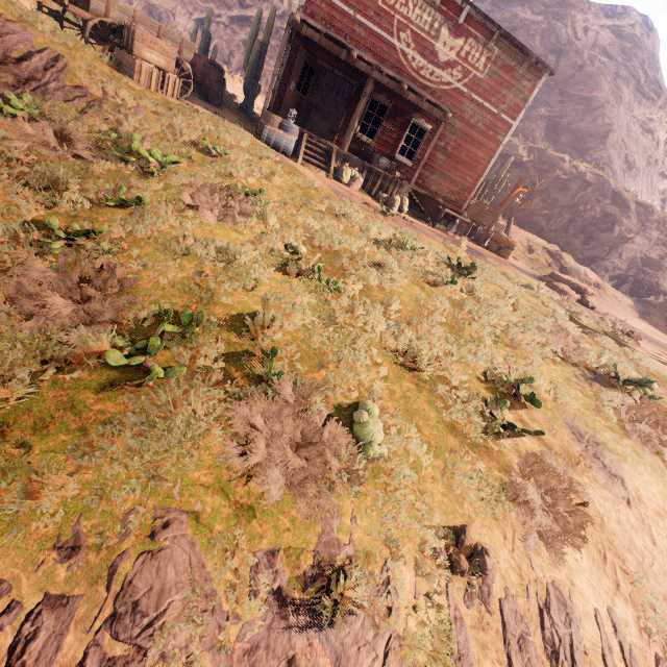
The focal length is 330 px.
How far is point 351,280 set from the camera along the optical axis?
657 cm

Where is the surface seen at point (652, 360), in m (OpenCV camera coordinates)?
(9.90, 0.82, 10.34)

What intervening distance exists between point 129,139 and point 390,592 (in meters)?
9.02

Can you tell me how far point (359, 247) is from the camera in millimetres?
7559

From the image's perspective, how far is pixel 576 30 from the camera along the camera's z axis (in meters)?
40.9

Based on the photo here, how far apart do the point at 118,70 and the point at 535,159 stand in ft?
106

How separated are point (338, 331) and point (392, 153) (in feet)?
41.1

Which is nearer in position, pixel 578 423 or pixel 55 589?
pixel 55 589

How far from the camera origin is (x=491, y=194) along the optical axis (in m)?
25.0

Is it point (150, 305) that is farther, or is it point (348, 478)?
point (150, 305)

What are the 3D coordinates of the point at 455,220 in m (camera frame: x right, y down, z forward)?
(5.90, -5.45, 16.06)

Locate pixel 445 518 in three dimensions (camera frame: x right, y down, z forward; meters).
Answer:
(1.30, 2.14, 3.86)

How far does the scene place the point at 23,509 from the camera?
2.54 m

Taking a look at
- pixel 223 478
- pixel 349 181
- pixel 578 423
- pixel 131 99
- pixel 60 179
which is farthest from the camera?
pixel 349 181

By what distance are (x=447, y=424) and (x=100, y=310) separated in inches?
186

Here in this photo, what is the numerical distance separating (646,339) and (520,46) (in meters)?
13.3

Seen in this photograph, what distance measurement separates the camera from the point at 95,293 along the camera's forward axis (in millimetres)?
3660

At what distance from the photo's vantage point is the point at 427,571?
3.44 m

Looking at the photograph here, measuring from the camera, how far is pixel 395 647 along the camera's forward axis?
3010 mm

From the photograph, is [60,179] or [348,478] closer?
[348,478]

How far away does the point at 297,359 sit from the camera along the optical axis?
4.68 m

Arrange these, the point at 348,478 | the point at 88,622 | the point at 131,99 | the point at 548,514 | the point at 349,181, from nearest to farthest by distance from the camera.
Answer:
the point at 88,622 → the point at 348,478 → the point at 548,514 → the point at 131,99 → the point at 349,181

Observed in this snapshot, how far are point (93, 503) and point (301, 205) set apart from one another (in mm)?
7205
